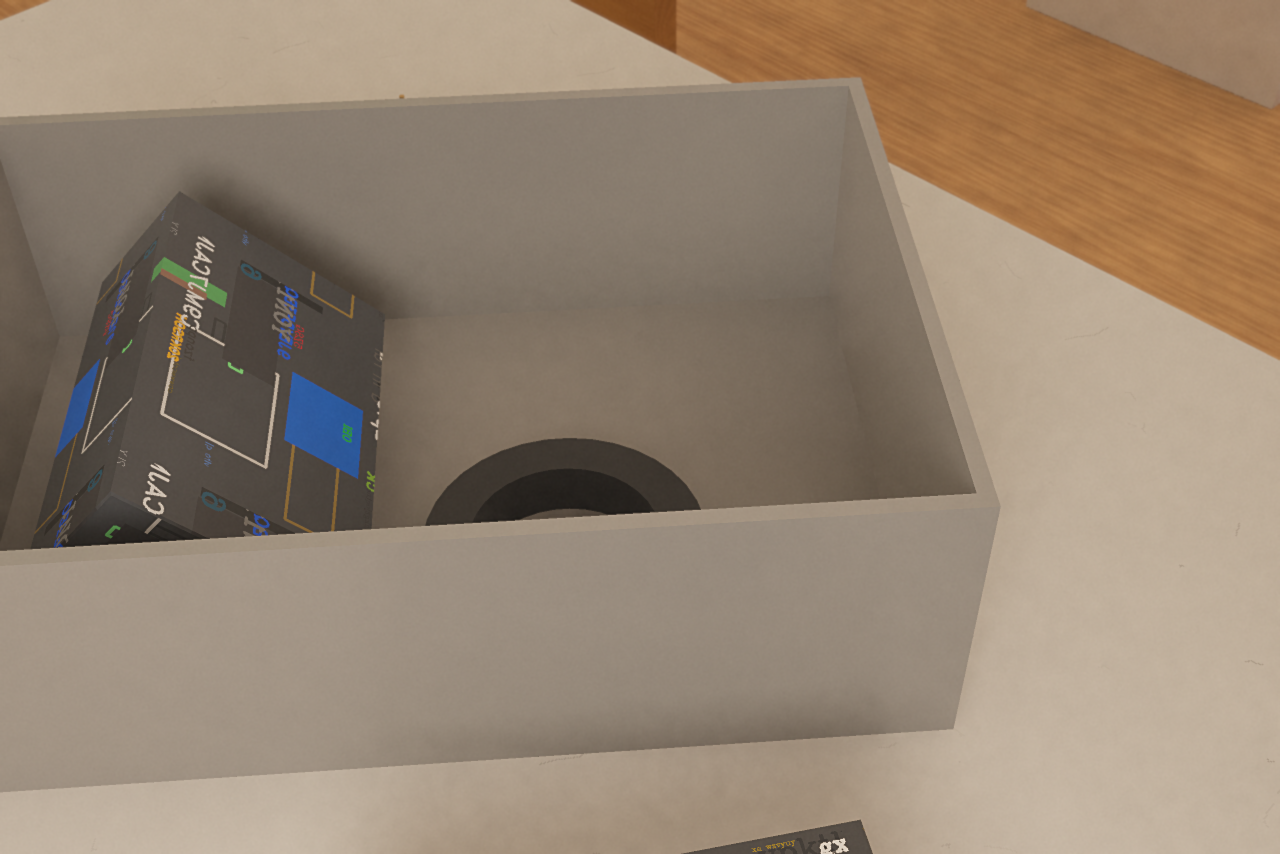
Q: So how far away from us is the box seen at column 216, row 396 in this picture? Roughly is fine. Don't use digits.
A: Fifty-nine centimetres.
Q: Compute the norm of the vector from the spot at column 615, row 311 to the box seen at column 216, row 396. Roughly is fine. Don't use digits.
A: Twenty-three centimetres.
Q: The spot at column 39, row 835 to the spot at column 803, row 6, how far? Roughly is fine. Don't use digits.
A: Two hundred twenty-eight centimetres.
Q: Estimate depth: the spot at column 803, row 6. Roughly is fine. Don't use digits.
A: Two hundred sixty-three centimetres.
